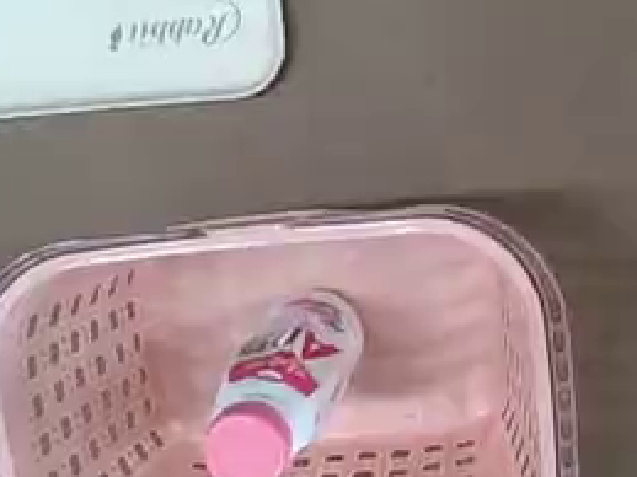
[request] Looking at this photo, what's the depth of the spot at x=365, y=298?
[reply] approximately 63.3 cm
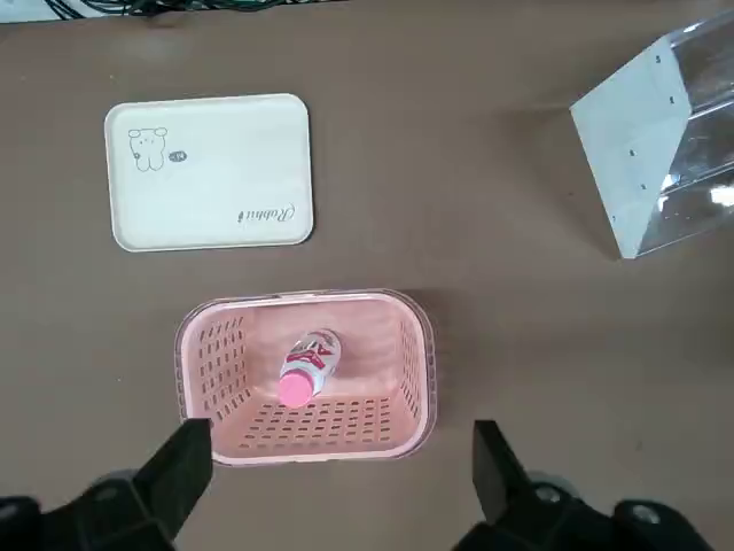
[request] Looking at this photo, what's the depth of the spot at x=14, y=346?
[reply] approximately 69.4 cm
